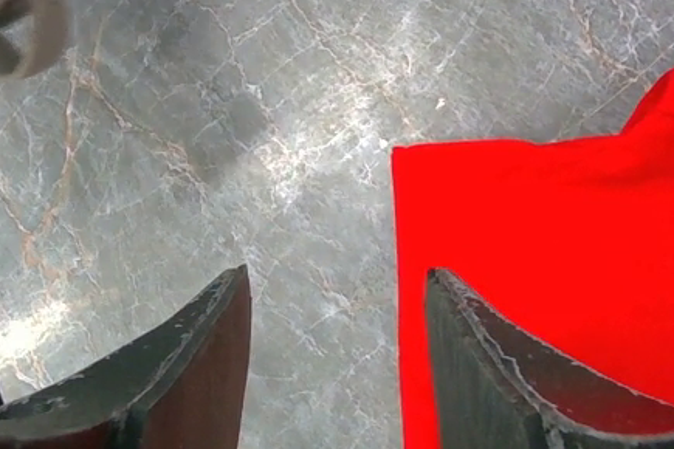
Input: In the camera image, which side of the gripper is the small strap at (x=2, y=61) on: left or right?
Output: left
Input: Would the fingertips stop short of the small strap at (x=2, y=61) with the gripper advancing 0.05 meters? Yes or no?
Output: Yes.
